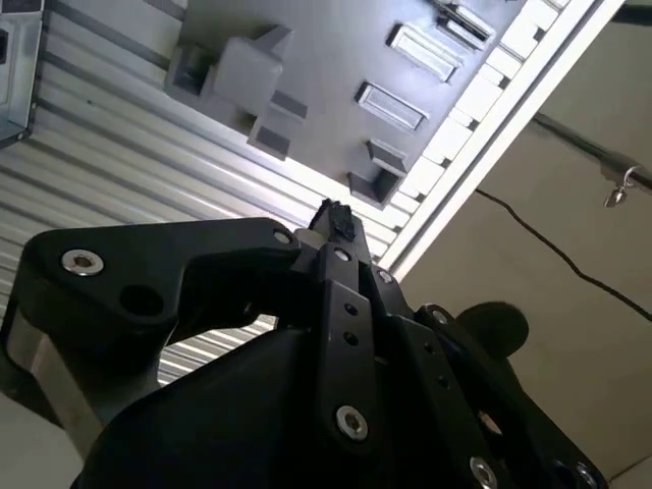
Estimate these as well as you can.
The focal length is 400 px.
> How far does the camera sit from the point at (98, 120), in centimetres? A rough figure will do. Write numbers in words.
thirty-four centimetres
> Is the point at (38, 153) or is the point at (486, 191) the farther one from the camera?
the point at (486, 191)
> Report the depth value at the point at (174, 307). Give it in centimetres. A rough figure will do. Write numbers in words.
seven centimetres
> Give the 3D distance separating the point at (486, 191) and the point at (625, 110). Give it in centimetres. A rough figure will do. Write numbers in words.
forty-two centimetres
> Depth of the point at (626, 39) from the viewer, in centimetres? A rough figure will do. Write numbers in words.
one hundred one centimetres
